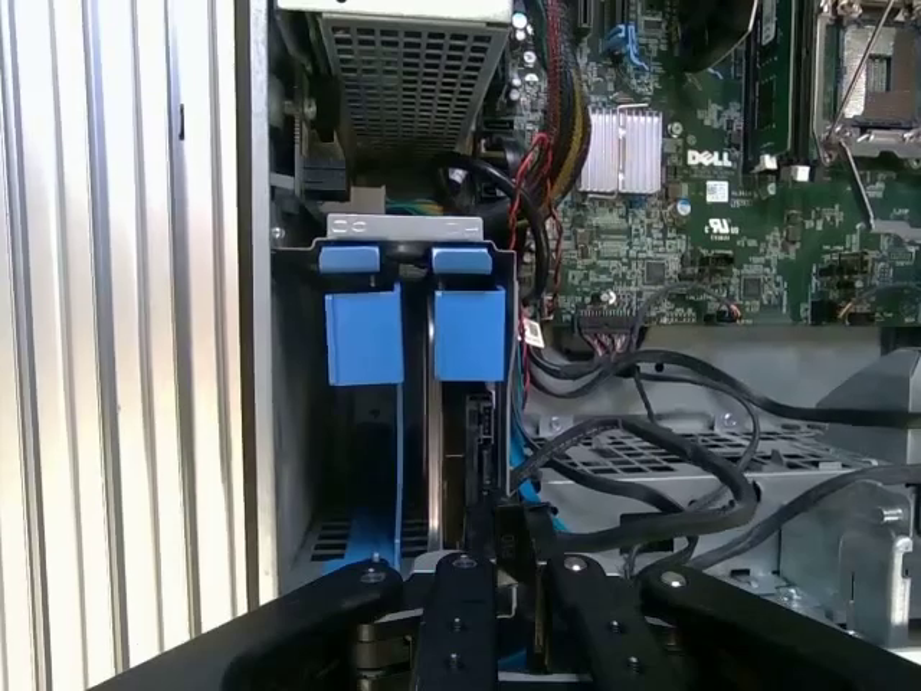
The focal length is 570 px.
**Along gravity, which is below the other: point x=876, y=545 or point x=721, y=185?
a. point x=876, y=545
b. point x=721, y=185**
b

